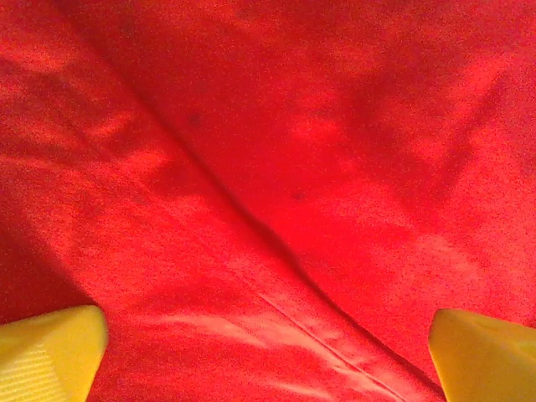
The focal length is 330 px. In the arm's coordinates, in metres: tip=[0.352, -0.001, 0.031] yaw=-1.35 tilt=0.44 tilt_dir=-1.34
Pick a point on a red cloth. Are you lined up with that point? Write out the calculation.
Red cloth: pixel (276, 184)
Spot straight below the gripper: (242, 286)
Error right in the image ≈ 0.012 m
Error up in the image ≈ 0.034 m
Image right, in the arm's axes = (cos(yaw), sin(yaw)) = (cos(-1.35), sin(-1.35)) = (0.219, -0.976)
Image up, in the arm's axes = (-sin(yaw), cos(yaw)) = (0.976, 0.219)
Move = error right * image right + error up * image up = 0.012 * (0.219, -0.976) + 0.034 * (0.976, 0.219) = (0.036, -0.004) m
Goal = tip + move = (0.352, -0.001) + (0.036, -0.004) = (0.388, -0.005) m
Distance to move = sqrt(0.036^2 + (-0.004)^2) = 0.036 m
Lined up (within 0.02 m)? 0.036 >= 0.02, so no
